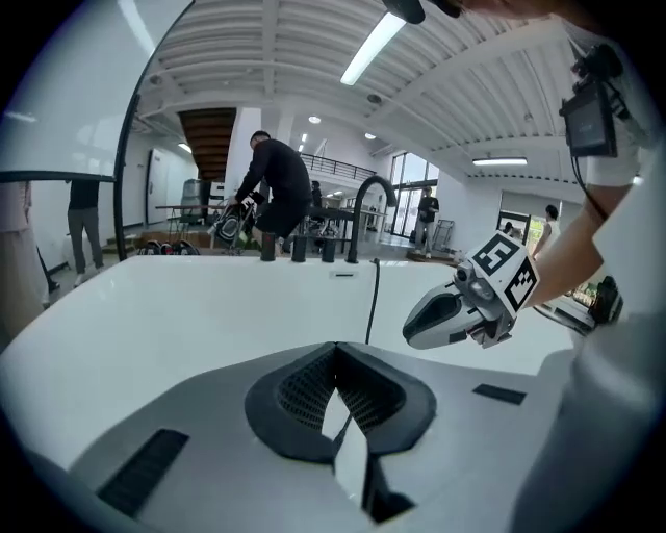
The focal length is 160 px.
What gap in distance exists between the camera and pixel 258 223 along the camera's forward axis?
115.6 centimetres

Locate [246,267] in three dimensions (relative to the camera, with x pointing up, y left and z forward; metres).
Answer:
(0.005, 0.266, 0.430)

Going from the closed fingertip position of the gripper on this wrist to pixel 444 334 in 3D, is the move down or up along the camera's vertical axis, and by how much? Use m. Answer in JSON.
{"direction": "down", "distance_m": 0.024}

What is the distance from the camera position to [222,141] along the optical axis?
99.71 inches

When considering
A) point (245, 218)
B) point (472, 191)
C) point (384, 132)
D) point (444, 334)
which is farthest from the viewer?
point (472, 191)

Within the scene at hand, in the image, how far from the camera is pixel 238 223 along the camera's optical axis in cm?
113.2

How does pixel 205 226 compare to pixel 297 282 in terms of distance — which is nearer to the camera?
pixel 297 282

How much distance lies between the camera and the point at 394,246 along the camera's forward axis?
385.5 cm

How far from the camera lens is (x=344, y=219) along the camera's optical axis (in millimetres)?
2709

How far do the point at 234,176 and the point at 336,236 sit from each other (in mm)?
2321

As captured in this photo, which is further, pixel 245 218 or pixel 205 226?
pixel 205 226

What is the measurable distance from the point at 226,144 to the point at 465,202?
7.01 metres

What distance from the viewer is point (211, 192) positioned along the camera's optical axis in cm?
274.7

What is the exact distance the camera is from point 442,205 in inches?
190.01

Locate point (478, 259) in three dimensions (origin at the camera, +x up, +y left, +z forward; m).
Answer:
(0.012, -0.189, 0.164)

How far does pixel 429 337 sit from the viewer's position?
16.6 centimetres

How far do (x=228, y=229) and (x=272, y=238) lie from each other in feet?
3.06

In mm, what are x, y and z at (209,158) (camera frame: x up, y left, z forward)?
(2807, 3196, 2849)

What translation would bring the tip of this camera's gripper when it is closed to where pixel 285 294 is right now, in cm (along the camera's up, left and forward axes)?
(-3.2, 17.3, 39.4)

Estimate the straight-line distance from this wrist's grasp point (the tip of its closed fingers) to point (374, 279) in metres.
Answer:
0.51

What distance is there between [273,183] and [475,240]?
217.11 inches

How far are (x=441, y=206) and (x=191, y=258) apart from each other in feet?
21.84

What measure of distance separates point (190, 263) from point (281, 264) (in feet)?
0.93

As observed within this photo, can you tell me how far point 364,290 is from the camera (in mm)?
599

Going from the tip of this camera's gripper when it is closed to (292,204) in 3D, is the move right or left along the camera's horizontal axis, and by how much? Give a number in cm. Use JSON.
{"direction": "left", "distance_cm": 34.8}

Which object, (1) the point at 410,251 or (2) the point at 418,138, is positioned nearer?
(2) the point at 418,138

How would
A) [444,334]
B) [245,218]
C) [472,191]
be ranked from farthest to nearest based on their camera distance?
[472,191]
[245,218]
[444,334]
